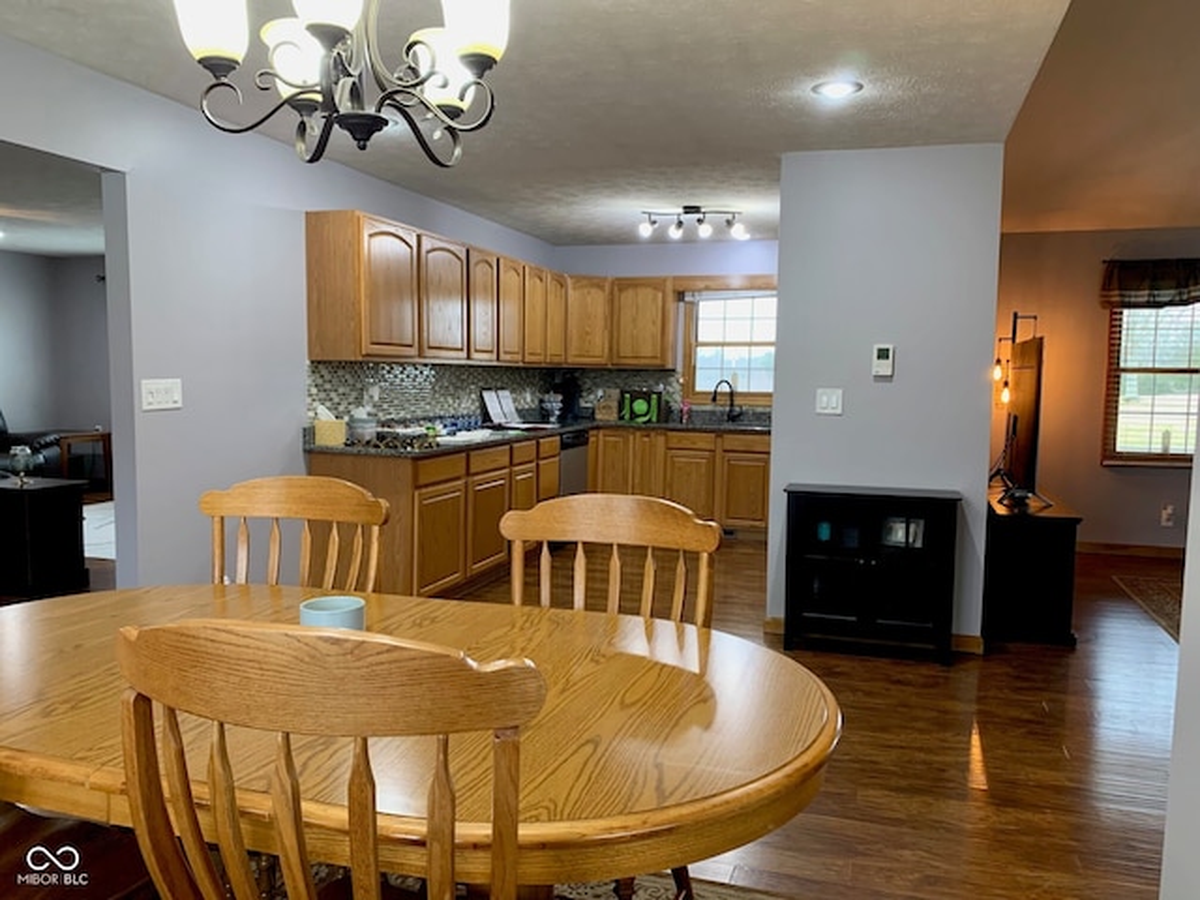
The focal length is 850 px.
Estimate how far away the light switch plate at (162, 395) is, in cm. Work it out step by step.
Opposite edges: (140, 395), (182, 395)
Actual span ≈ 16.7 cm
Span in the image = 182 − 140 = 42 px
Depth = focal length × actual span ÷ span in the image = 850 × 16.7 ÷ 42 = 338.0 cm
